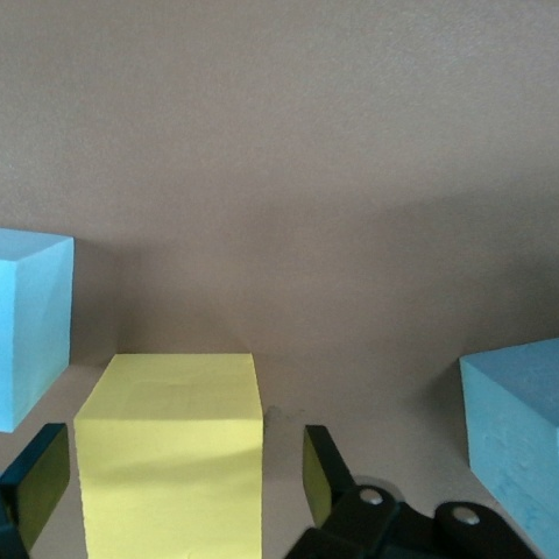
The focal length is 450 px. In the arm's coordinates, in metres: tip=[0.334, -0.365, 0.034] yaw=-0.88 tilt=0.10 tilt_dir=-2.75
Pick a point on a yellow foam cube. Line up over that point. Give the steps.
Yellow foam cube: at (171, 467)
Where the gripper would land: (185, 455)
Gap right in the picture ≈ -0.003 m
Gap up in the picture ≈ 0.004 m
Picture right, in the arm's axes = (cos(yaw), sin(yaw)) = (cos(-0.88), sin(-0.88)) = (0.637, -0.771)
Picture up, in the arm's axes = (-sin(yaw), cos(yaw)) = (0.771, 0.637)
Move = gap right × picture right + gap up × picture up = -0.003 × (0.637, -0.771) + 0.004 × (0.771, 0.637) = (0.001, 0.005) m
Target = tip + move = (0.334, -0.365) + (0.001, 0.005) = (0.335, -0.360) m
Length of the move = √(0.001² + 0.005²) = 0.005 m
Lined up already (within 0.02 m)? 0.005 < 0.02, so yes
